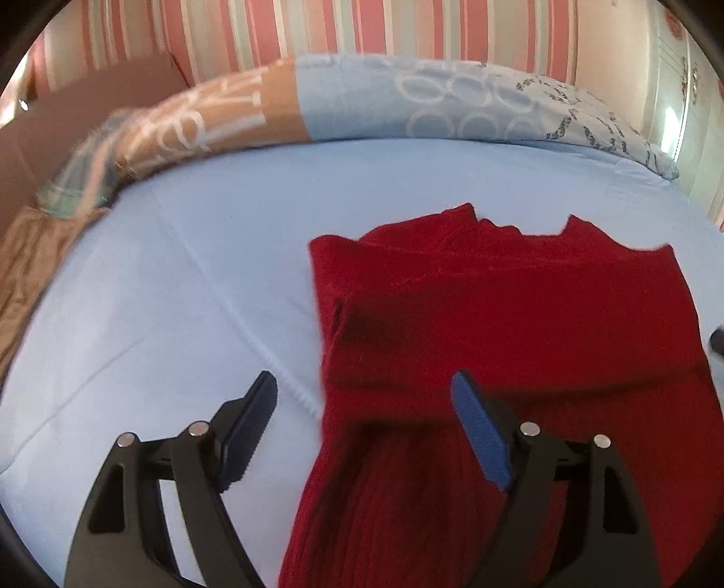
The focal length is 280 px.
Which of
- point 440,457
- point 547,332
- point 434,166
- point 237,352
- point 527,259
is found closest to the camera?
point 440,457

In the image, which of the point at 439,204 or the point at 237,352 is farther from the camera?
the point at 439,204

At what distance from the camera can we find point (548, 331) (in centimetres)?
15.3

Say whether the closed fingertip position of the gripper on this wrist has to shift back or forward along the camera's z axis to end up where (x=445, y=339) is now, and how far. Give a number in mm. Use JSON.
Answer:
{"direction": "forward", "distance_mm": 27}

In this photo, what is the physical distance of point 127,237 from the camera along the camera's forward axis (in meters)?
0.332

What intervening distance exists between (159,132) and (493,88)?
2.421 ft

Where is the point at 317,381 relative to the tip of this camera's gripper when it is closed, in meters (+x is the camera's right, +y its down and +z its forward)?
(-0.028, 0.018, 0.039)

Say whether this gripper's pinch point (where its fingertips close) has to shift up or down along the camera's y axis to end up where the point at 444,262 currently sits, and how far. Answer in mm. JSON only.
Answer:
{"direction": "up", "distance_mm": 61}

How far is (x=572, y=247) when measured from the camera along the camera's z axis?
22.3cm

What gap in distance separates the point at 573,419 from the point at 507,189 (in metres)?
0.296

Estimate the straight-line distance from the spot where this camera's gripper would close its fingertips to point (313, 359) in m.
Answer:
0.059

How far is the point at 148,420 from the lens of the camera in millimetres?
146

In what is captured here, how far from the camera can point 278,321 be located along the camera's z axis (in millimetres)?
204

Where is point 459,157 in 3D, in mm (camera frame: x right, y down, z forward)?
(155, -224, 387)

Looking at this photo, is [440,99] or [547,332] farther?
[440,99]

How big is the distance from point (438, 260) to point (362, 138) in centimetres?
38.6

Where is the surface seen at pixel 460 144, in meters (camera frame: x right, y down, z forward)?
(0.179, -0.281, 0.434)

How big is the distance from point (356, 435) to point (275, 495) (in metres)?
0.060

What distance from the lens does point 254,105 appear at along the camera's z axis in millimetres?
418

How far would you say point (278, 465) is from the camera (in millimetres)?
132

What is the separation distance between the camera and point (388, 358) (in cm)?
14.9

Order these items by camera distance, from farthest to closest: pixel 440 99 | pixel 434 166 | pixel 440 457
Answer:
pixel 440 99 → pixel 434 166 → pixel 440 457

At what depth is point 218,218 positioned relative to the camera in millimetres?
319

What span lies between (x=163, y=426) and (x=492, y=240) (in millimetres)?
306

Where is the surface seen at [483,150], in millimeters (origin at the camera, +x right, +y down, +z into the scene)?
(214, -261, 413)

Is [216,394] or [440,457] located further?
[216,394]

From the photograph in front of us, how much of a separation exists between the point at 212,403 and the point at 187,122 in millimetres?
591
